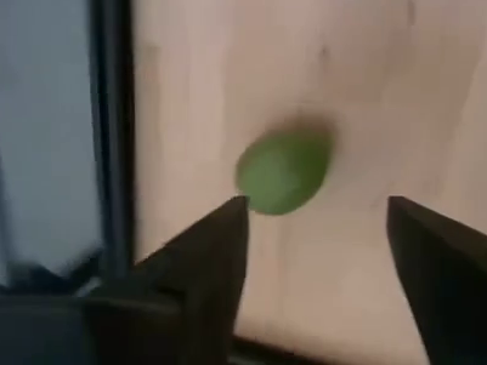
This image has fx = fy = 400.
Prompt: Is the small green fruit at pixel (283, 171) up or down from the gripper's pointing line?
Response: down

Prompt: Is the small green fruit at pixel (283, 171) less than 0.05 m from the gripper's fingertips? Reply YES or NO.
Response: NO

